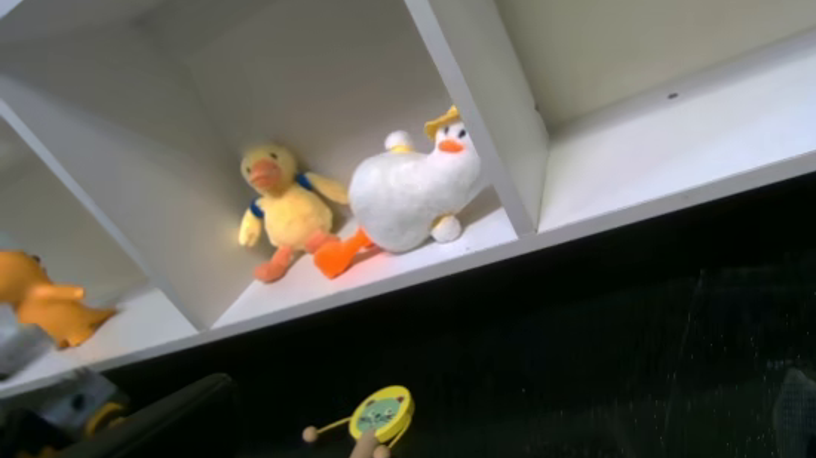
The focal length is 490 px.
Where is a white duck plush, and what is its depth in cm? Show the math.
Location: (410, 187)
Endpoints: (374, 155), (413, 246)
Span in pixels = √((413 − 374)² + (246 − 155)²) = 99 px
Actual span ≈ 7.5 cm
Depth = focal length × actual span ÷ span in pixels = 490 × 7.5 ÷ 99 = 37.1 cm
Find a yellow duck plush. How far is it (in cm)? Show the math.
Location: (288, 211)
Endpoints: (246, 211), (330, 215)
Span in pixels = √((330 − 246)² + (215 − 211)²) = 84 px
Actual span ≈ 8.5 cm
Depth = focal length × actual span ÷ span in pixels = 490 × 8.5 ÷ 84 = 49.6 cm
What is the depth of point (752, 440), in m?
0.236
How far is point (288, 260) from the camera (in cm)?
47.1
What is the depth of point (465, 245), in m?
0.347
